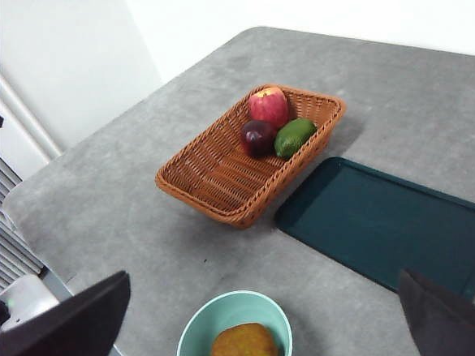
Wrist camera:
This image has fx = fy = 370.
Along the gripper's pointing direction, the flat dark green tray at (387, 223) lies ahead of the fingertips by 33 centimetres.
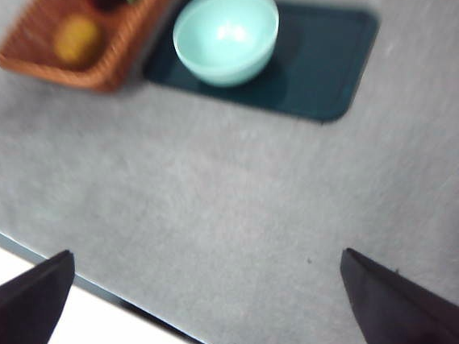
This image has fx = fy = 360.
Along the gripper's pointing direction, the golden fruit at (76, 38) lies ahead of the fingertips by 39 centimetres.
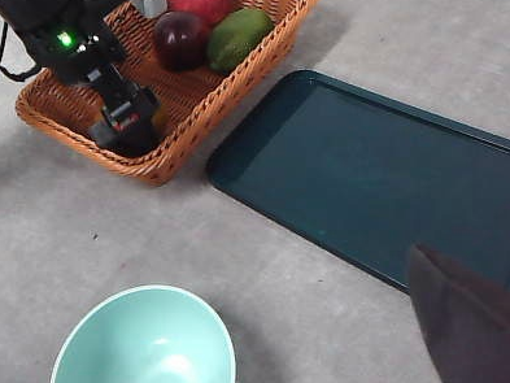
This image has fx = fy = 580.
Along the gripper's pointing direction, the plate at (389, 178) lies ahead of the fingertips by 33 centimetres.
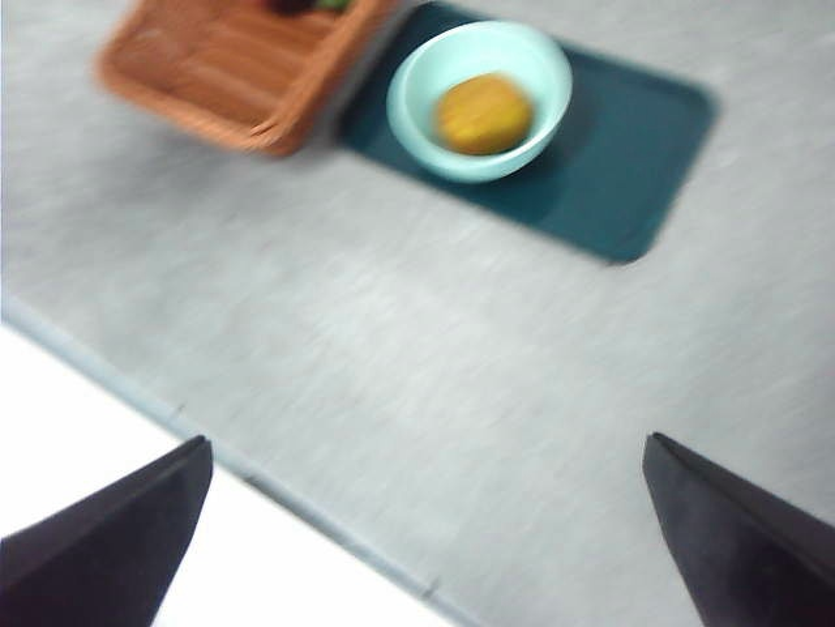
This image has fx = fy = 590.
Along the gripper's pointing direction, the plate at (625, 157) lies ahead of the fingertips by 34 centimetres.
